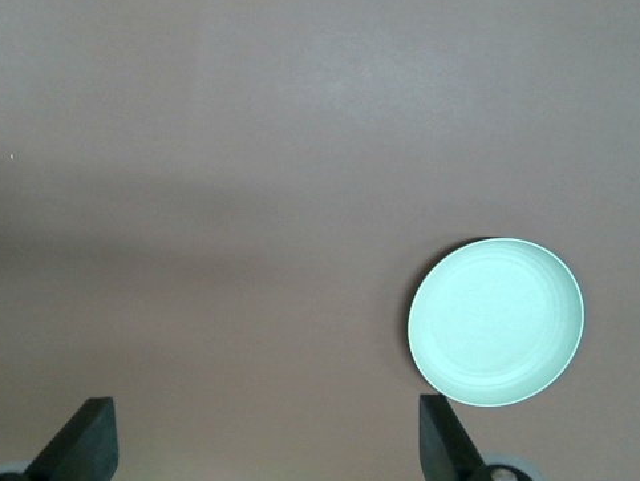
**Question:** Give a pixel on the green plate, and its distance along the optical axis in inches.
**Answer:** (497, 320), 27 inches

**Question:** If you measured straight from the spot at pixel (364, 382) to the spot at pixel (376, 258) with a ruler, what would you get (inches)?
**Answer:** 7 inches.

